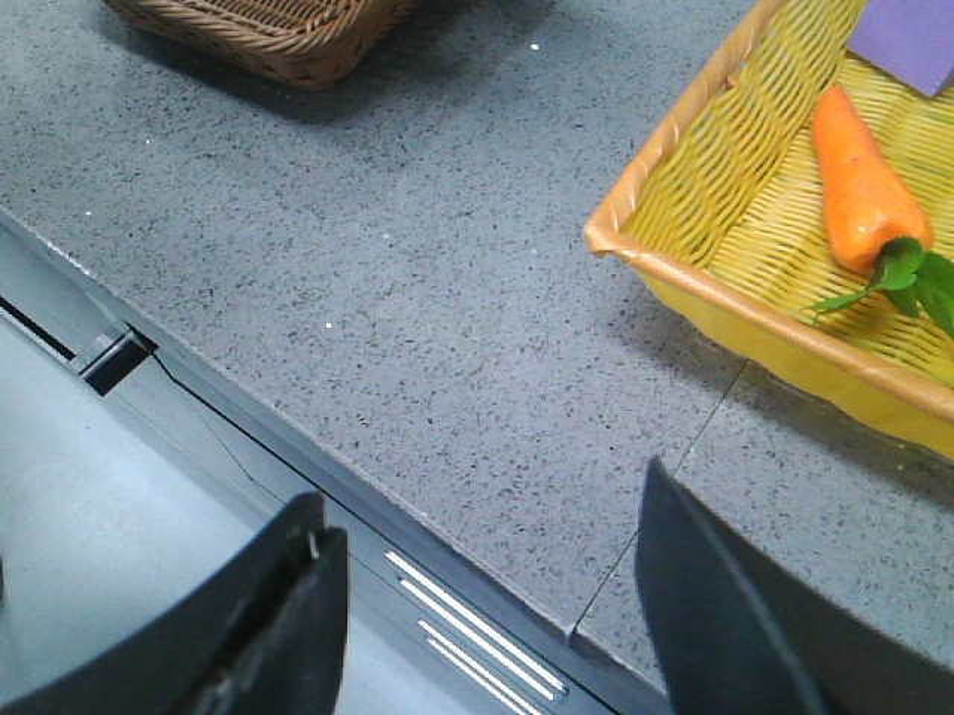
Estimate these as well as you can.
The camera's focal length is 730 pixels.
To move the brown basket @ (300, 43) away from the middle of the image, do I slide it left or right? left
If someone accidentally deleted half the image and the part of the brown basket @ (300, 43) survived, which half went, left or right? right
